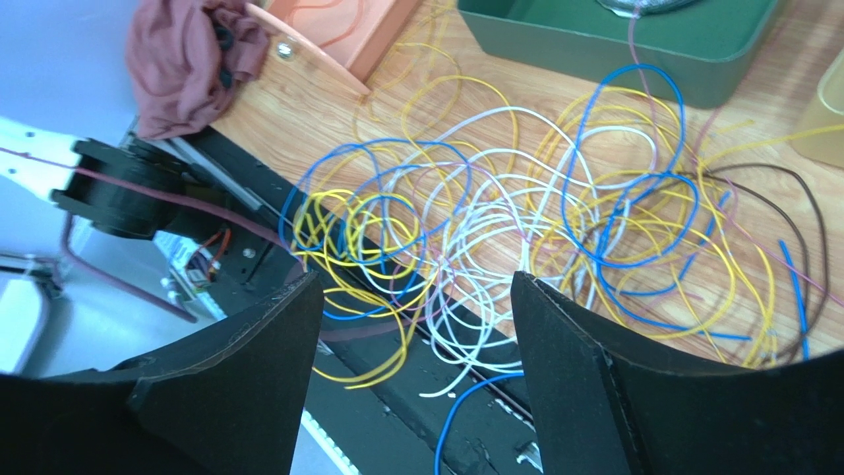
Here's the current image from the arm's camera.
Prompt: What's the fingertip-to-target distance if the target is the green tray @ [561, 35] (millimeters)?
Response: 233 mm.

